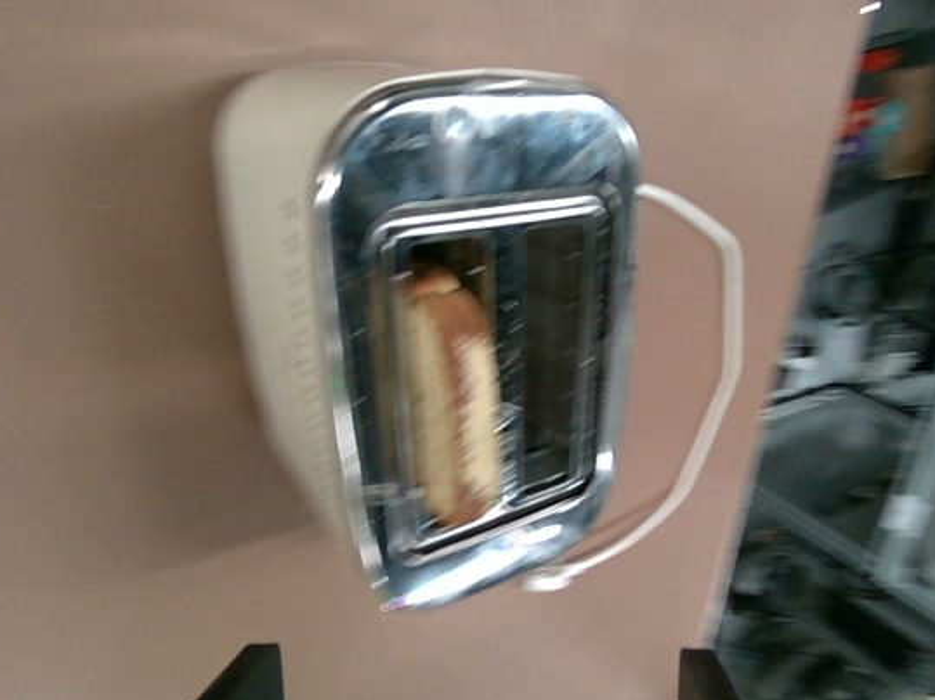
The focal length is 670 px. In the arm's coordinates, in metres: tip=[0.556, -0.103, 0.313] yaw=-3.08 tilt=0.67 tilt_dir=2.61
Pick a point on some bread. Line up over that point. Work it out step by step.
Bread: at (453, 397)
Going straight down, the gripper lands at: (218, 321)
Error right in the picture: about 0.050 m
Error up in the picture: about 0.016 m (as if seen from straight overhead; perspective puts the point's pixel below the landing spot)
Picture right, in the arm's axes = (cos(yaw), sin(yaw)) = (cos(-3.08), sin(-3.08)) = (-0.998, -0.062)
Picture up, in the arm's axes = (-sin(yaw), cos(yaw)) = (0.062, -0.998)
Move = error right * picture right + error up * picture up = 0.050 * (-0.998, -0.062) + 0.016 * (0.062, -0.998) = (-0.049, -0.019) m
Goal = tip + move = (0.556, -0.103) + (-0.049, -0.019) = (0.507, -0.122) m
Distance to move = sqrt((-0.049)^2 + (-0.019)^2) = 0.053 m
Lined up before the move (within 0.02 m)? 0.053 >= 0.02, so no
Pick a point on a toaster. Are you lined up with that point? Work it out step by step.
Toaster: at (465, 321)
Going straight down, the gripper lands at: (218, 321)
Error right in the picture: about 0.059 m
Error up in the picture: about 0.044 m
Picture right, in the arm's axes = (cos(yaw), sin(yaw)) = (cos(-3.08), sin(-3.08)) = (-0.998, -0.062)
Picture up, in the arm's axes = (-sin(yaw), cos(yaw)) = (0.062, -0.998)
Move = error right * picture right + error up * picture up = 0.059 * (-0.998, -0.062) + 0.044 * (0.062, -0.998) = (-0.056, -0.048) m
Goal = tip + move = (0.556, -0.103) + (-0.056, -0.048) = (0.500, -0.151) m
Distance to move = sqrt((-0.056)^2 + (-0.048)^2) = 0.074 m
Lined up (within 0.02 m)? 0.074 >= 0.02, so no
